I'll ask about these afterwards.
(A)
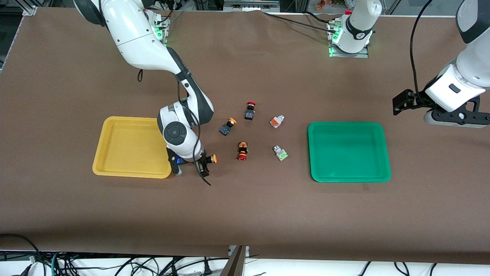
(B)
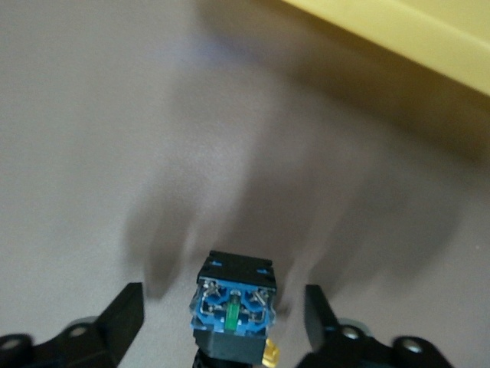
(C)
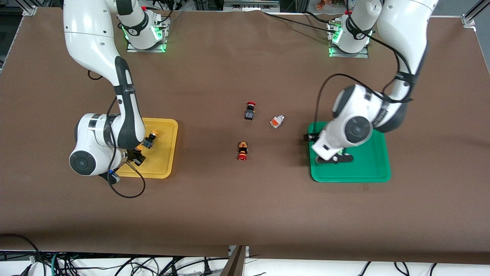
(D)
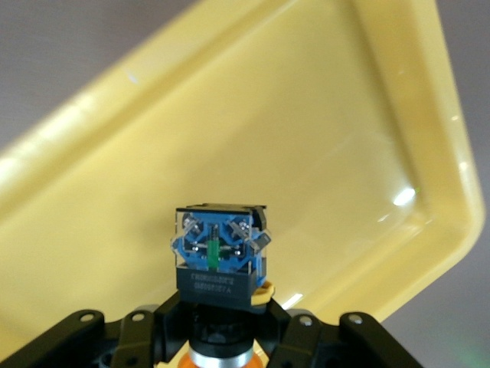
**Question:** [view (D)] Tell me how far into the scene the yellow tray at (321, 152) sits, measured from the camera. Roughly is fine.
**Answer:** The yellow tray at (321, 152) is at a depth of 21 cm.

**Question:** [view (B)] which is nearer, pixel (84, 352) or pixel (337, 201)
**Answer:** Comparing pixel (84, 352) and pixel (337, 201), the smaller distance from the camera belongs to pixel (84, 352).

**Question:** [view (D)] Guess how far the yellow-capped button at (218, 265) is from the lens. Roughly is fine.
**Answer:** The estimated depth of the yellow-capped button at (218, 265) from the camera is 12 cm.

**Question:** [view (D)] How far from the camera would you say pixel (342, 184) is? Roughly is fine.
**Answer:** The distance between the camera and pixel (342, 184) comes out to 22 cm.

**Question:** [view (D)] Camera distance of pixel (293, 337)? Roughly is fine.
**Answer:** Relative to the camera, pixel (293, 337) sits at a depth of 10 cm.

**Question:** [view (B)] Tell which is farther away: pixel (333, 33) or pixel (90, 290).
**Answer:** Seen from the camera, of pixel (333, 33) and pixel (90, 290) the further one is pixel (90, 290).

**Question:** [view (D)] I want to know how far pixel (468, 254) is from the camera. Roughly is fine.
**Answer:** Pixel (468, 254) lies at roughly 30 cm from the camera.

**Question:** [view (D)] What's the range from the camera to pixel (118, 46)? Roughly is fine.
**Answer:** Pixel (118, 46) lies at roughly 15 cm from the camera.

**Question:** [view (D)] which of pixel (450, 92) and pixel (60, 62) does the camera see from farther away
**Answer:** Given pixel (450, 92) and pixel (60, 62), the farther one from the lens is pixel (450, 92).

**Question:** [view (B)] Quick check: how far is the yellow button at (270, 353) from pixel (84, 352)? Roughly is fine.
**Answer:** Pixel (84, 352) lies at a distance from the yellow button at (270, 353) of about 8 cm.

